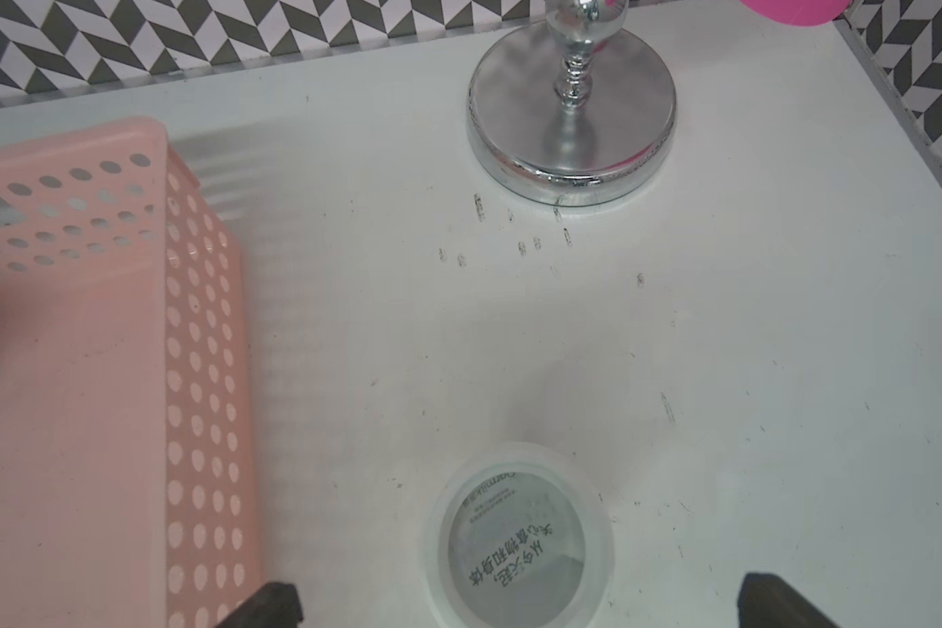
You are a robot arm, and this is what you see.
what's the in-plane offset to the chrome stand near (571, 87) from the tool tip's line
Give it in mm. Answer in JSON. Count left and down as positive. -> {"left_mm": -51, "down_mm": -90}
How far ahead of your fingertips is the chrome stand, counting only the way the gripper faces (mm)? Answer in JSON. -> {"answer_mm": 286}
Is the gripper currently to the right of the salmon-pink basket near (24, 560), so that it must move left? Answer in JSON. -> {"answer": true}
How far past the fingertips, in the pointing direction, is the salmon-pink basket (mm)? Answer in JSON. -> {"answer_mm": 93}
